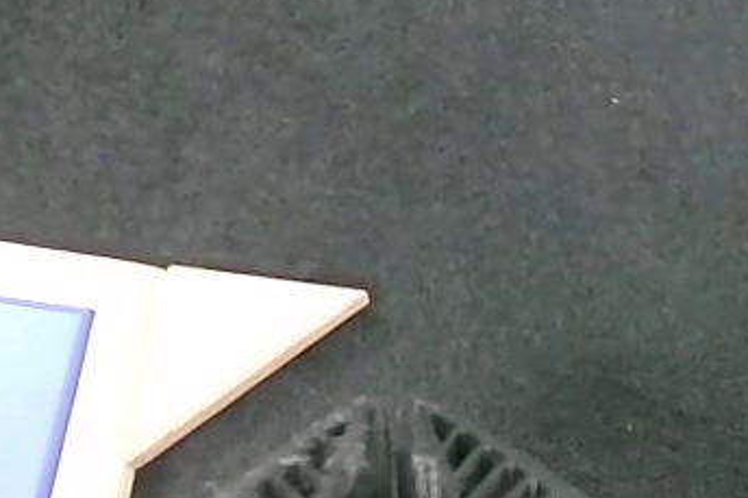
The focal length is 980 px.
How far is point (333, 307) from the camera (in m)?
0.176
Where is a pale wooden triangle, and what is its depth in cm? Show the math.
Pixel: (242, 338)
Opposite edges: (170, 268), (253, 385)
Apparent size = sqrt((253 - 170)**2 + (385 - 268)**2) = 143 px
Real size ~ 2.5 cm
Distance from the camera = focal length * real size / apparent size = 980 * 2.5 / 143 = 17.1 cm
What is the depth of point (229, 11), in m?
0.196
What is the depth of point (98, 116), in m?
0.187
